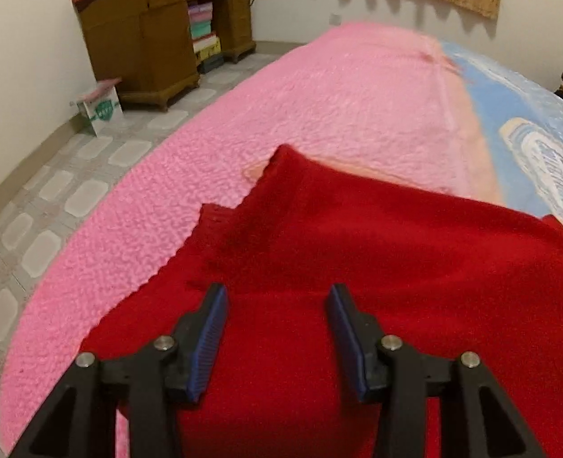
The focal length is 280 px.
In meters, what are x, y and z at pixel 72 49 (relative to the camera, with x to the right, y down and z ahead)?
(-1.191, -1.016, 0.955)

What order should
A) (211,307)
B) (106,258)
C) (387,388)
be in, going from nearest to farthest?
(387,388), (211,307), (106,258)

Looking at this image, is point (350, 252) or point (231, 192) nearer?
point (350, 252)

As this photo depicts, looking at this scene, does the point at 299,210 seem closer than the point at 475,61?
Yes

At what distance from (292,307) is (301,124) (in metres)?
0.18

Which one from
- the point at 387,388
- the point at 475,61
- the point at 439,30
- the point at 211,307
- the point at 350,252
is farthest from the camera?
the point at 439,30

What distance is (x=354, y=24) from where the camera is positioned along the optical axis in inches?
33.60

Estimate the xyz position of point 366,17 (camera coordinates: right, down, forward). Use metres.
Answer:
(0.634, -1.538, 1.492)

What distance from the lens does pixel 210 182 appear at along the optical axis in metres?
0.20

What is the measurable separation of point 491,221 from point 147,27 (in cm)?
146.4

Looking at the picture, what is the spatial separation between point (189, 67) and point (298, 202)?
1.57 metres

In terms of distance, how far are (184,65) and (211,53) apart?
0.46 metres

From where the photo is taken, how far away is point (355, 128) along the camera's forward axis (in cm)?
23.0

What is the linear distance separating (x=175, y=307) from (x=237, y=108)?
0.24 metres

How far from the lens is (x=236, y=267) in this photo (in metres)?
0.12

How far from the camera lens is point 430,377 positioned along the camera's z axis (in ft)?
0.21

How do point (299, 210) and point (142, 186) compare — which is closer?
point (299, 210)

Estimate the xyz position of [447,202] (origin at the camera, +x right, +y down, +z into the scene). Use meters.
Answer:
(0.107, -0.016, 0.154)

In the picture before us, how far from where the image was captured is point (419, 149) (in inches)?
8.70

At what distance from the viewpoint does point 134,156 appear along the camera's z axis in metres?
1.03

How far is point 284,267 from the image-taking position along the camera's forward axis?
12.5cm

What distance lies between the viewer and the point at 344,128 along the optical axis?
0.23m

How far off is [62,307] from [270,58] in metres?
2.18
